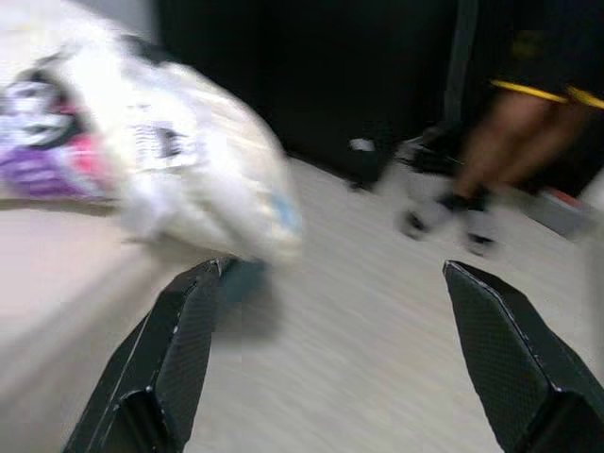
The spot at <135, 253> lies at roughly 49 cm from the camera.
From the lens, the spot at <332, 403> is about 85 cm away.
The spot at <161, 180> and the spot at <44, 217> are 18 cm apart.
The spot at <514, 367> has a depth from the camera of 8 cm.
